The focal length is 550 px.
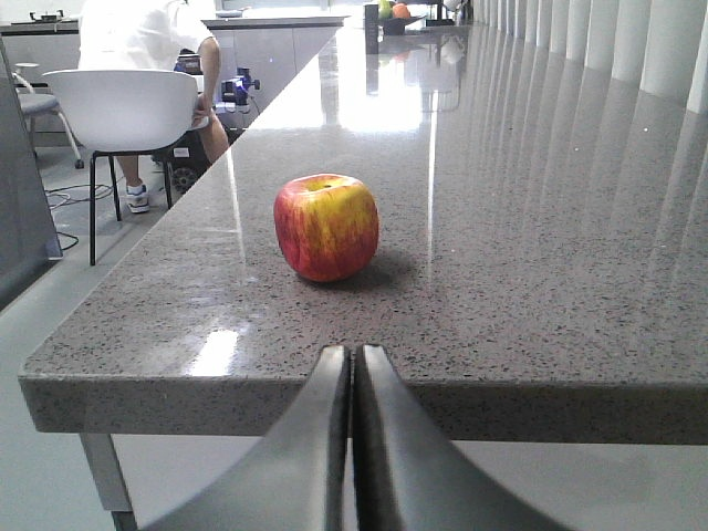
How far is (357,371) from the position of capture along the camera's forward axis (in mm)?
113

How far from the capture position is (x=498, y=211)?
477 millimetres

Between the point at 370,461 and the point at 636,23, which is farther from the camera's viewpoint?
the point at 636,23

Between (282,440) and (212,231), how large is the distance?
39.7 centimetres

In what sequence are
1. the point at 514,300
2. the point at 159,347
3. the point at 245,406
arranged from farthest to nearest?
the point at 514,300, the point at 159,347, the point at 245,406

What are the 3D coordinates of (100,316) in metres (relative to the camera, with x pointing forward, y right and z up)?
(0.344, -0.157, -0.043)

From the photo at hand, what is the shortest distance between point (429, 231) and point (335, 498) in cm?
38.4

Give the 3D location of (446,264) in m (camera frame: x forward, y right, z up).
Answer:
(0.390, 0.067, -0.012)

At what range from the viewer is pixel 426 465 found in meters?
0.074

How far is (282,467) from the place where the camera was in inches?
2.90

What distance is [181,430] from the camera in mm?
293

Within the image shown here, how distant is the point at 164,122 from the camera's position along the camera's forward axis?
223.4cm

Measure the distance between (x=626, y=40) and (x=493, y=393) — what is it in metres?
1.013

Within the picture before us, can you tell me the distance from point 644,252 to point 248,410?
11.72 inches

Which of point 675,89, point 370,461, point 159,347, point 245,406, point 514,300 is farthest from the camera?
point 675,89

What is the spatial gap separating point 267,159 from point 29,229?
1943mm

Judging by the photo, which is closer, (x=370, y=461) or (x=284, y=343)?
(x=370, y=461)

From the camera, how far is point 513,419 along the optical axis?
0.914 feet

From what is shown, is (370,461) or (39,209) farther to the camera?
(39,209)

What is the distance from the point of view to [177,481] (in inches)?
12.39

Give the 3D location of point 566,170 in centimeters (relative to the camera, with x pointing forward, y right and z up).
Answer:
(57.3, 22.5, 8.0)

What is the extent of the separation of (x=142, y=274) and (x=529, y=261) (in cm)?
27.7

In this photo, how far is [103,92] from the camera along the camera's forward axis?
6.808 ft
